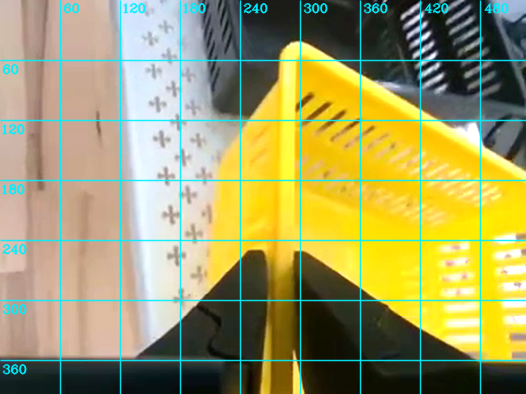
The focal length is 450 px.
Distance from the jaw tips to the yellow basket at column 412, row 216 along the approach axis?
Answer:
9.8 centimetres
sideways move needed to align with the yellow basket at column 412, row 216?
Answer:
right: 7.0 centimetres
